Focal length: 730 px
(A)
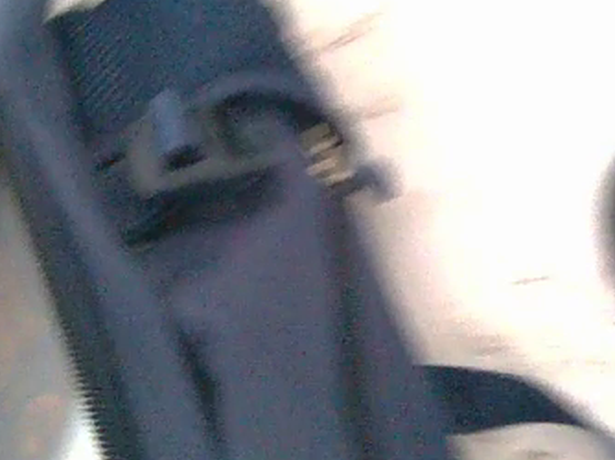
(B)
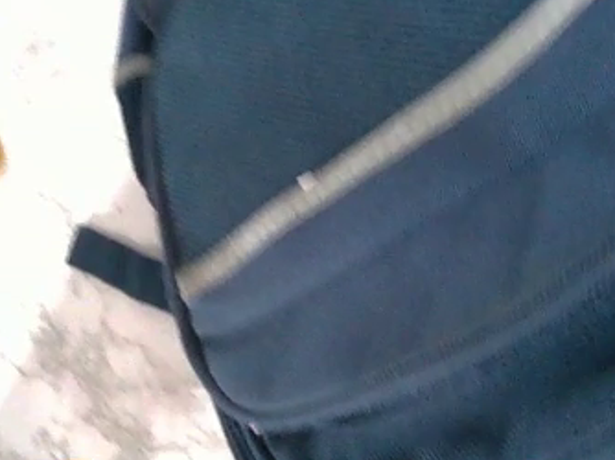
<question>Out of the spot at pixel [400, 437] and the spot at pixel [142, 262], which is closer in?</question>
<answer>the spot at pixel [400, 437]</answer>
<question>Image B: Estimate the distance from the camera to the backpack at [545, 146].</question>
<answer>about 0.154 m</answer>
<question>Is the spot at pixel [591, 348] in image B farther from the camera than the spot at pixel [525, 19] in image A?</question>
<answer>no</answer>
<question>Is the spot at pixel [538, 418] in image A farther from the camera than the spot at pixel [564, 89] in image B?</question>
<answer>yes</answer>
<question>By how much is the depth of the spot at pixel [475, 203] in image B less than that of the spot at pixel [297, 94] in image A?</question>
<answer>0.072 m</answer>
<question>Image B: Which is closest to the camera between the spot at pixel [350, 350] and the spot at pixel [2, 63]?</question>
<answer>the spot at pixel [350, 350]</answer>
